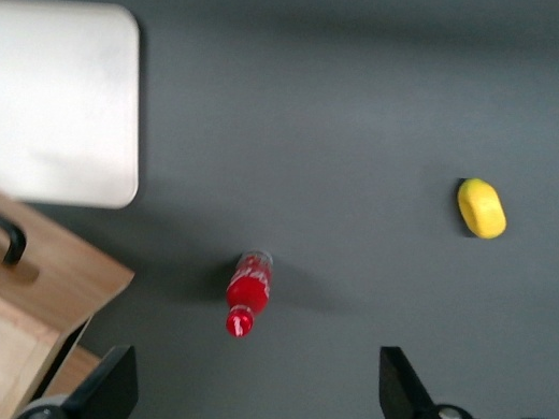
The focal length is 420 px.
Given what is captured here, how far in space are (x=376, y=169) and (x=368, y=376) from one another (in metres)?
0.332

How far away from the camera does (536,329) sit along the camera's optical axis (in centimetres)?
63.4

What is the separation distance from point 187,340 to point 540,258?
551 millimetres

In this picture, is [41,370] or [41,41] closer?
[41,370]

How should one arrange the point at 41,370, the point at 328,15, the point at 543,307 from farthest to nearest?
the point at 543,307, the point at 328,15, the point at 41,370

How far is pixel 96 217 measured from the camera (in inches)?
24.12

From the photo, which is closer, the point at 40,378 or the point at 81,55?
the point at 40,378

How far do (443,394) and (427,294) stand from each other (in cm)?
17.8

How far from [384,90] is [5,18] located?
0.522m

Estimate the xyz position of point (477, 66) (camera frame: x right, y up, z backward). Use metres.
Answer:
(0.267, 0.194, -0.557)

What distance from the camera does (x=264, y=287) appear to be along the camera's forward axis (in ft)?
1.683

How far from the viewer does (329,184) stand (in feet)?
1.949

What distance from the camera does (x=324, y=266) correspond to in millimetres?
620

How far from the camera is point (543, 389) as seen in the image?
0.655m

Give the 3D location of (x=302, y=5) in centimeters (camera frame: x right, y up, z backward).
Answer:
(3.0, 26.9, -54.6)

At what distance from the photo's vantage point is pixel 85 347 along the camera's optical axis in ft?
2.166

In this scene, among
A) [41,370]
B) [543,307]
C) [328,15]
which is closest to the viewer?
[41,370]

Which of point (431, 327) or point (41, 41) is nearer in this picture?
point (41, 41)

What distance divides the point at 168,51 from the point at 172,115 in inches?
3.38

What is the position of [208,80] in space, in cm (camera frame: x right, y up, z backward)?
(-9.8, 17.8, -56.9)

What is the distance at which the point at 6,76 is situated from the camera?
0.571m

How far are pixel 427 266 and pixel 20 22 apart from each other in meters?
0.666

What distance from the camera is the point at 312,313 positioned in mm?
637
